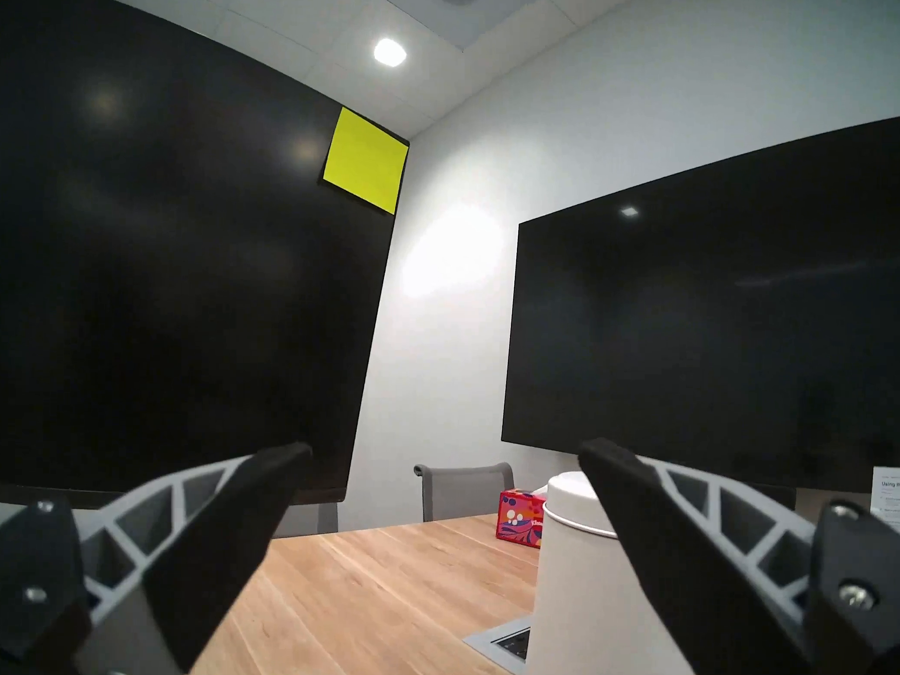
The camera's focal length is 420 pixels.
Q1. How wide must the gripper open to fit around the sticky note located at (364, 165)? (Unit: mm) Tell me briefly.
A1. Something like 73 mm.

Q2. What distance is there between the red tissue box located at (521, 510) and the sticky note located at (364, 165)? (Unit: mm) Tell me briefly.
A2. Around 933 mm.

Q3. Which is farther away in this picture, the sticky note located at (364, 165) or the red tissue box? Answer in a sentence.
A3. I'd go with the red tissue box.

